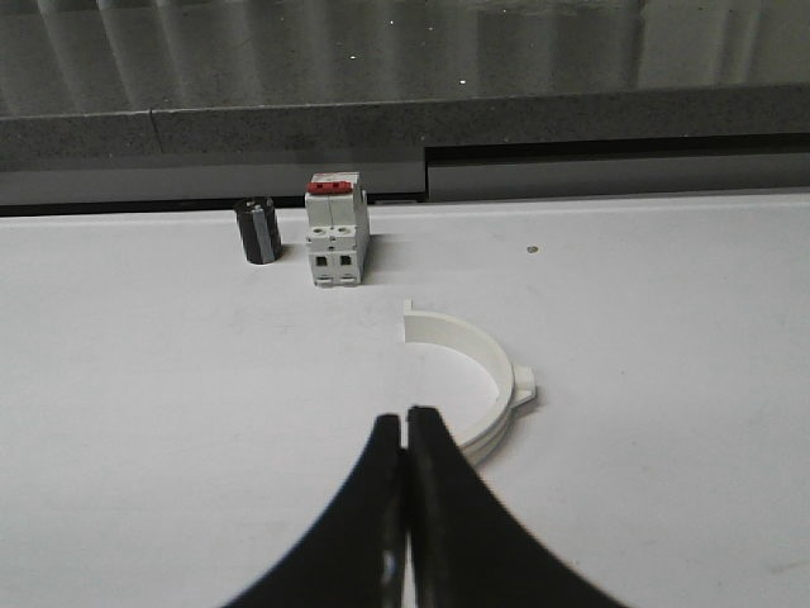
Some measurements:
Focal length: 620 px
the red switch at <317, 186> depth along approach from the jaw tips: 33.8 centimetres
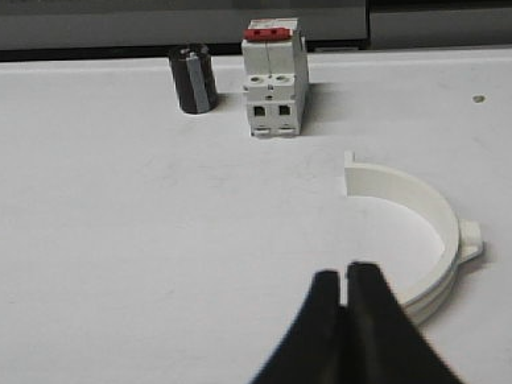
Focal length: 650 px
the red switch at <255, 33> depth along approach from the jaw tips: 33.4 centimetres
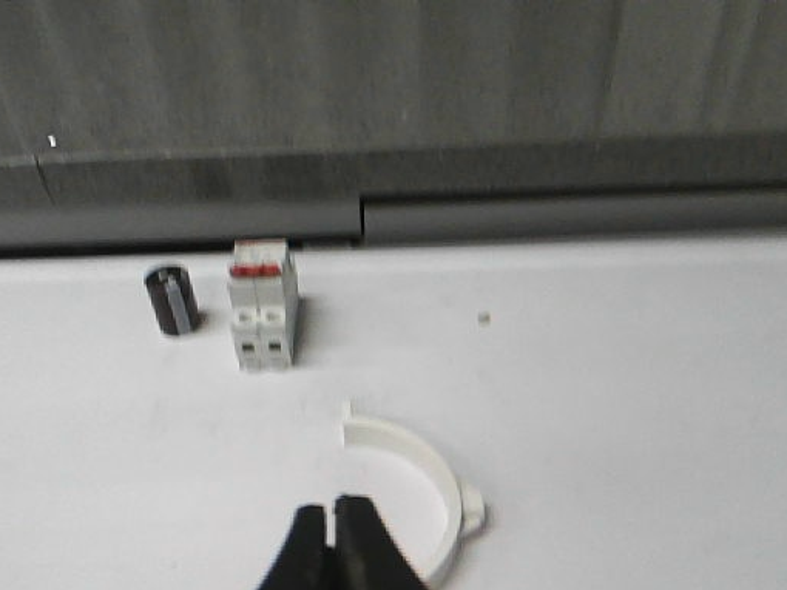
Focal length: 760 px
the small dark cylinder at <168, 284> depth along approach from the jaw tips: 38.8 centimetres
